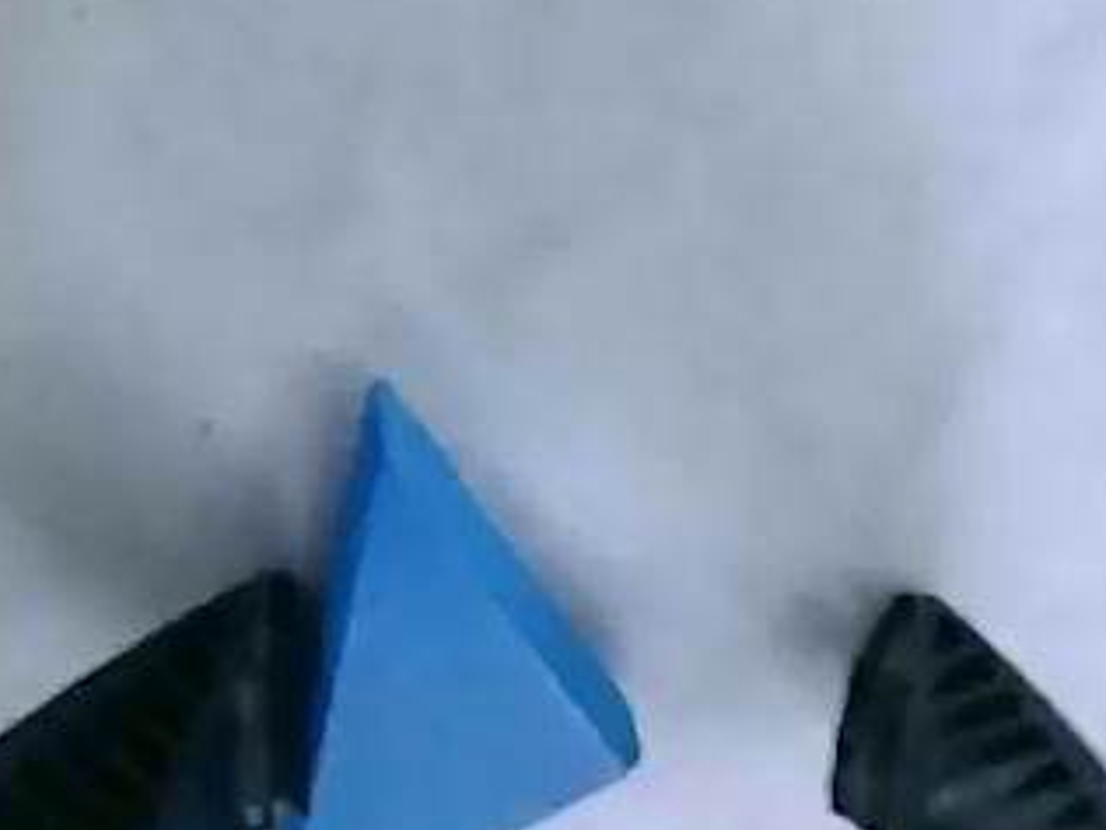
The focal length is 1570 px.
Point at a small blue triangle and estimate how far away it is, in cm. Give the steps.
Pixel: (435, 674)
Edge pixels: (319, 667), (636, 722)
Span in pixels = √((636 − 319)² + (722 − 667)²) = 322 px
Physical span ≈ 2.4 cm
Distance from the camera = focal length × physical span / span in pixels = 1570 × 2.4 / 322 = 11.7 cm
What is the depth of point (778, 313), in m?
0.11
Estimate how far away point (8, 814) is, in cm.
9.7
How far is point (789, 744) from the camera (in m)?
0.12
